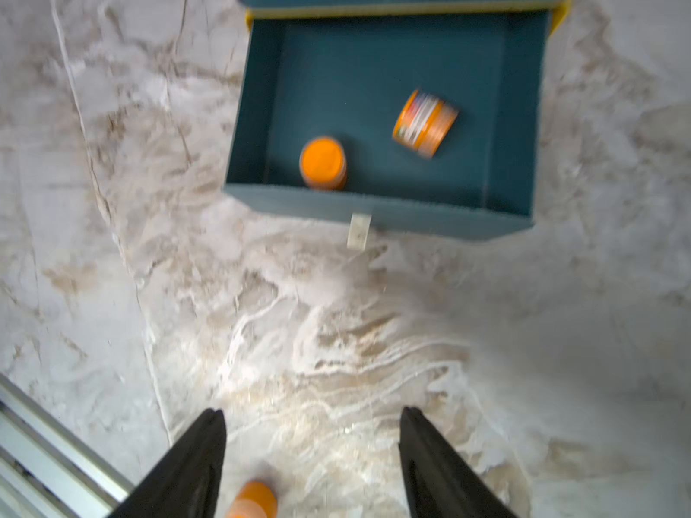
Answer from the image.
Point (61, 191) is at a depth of 25 centimeters.
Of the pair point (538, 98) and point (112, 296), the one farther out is point (112, 296).
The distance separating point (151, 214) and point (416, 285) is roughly 24 centimeters.
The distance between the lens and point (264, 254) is 24 centimeters.
